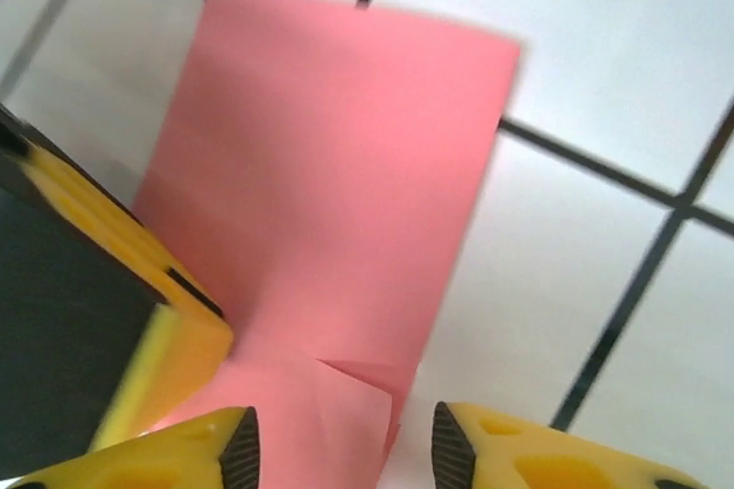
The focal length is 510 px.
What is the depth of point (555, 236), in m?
0.124
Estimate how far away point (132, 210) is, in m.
0.152
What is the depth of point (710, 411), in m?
0.111
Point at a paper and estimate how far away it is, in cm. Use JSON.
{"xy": [336, 176], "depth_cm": 14.0}
